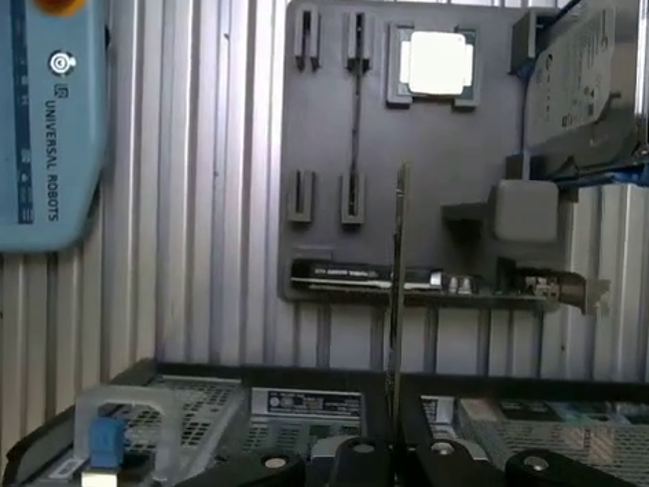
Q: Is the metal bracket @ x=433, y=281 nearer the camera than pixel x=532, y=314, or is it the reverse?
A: the metal bracket @ x=433, y=281
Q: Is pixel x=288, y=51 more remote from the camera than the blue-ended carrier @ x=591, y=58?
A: yep
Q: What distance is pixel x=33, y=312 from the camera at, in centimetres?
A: about 40.3 cm
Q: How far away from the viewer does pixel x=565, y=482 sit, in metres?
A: about 0.092 m
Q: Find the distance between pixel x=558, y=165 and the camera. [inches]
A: about 12.5 in
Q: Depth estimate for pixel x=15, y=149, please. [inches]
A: about 14.5 in
